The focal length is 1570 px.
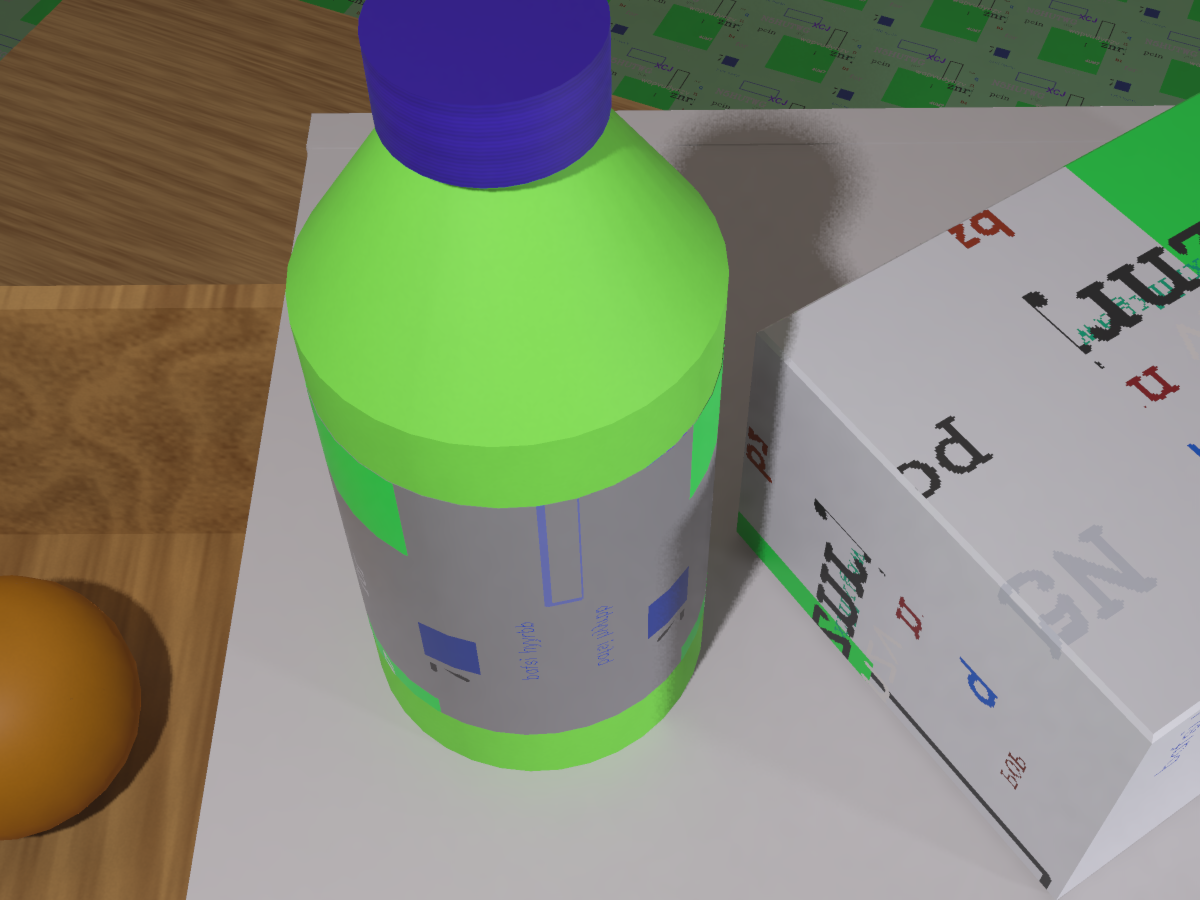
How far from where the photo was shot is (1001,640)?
0.240 meters

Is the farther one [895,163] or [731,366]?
[895,163]

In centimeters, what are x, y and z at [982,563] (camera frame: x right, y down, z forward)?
(5.7, 1.7, 23.5)

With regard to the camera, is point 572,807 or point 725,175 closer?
point 572,807

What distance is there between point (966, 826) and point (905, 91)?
174.1cm

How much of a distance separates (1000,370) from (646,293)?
0.079m

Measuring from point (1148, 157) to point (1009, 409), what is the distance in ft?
0.218

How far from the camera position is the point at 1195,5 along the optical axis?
2000 millimetres

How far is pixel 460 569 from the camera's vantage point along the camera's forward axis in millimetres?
229

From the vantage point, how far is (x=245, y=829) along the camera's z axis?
0.277 m

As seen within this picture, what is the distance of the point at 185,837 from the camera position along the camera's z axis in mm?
429

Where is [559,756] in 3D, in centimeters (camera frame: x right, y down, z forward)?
(-0.7, 5.4, 27.9)

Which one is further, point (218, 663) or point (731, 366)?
point (218, 663)

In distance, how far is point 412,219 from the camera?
19.5 centimetres

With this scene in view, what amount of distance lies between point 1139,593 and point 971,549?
2.5 centimetres

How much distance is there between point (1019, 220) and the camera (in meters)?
0.276

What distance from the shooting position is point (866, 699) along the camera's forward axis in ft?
0.952

